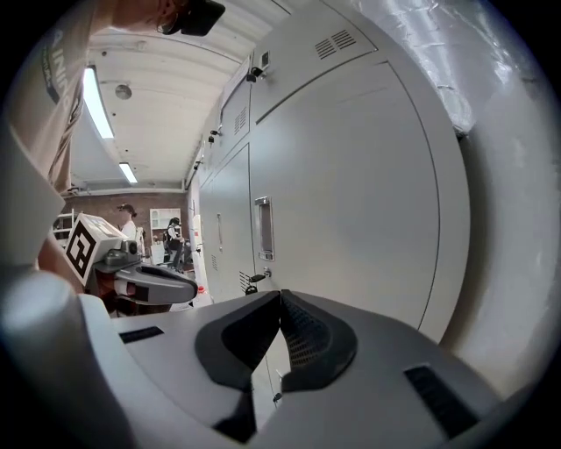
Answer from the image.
From the lens, the lock at (267, 273) is about 0.242 m away.
From the lens, the recessed handle at (263, 228) is about 0.245 m away.
The point at (391, 168) and the point at (167, 213) differ in depth, and the closer of them is the point at (391, 168).
From the lens, the point at (271, 237) is about 0.229 m away.
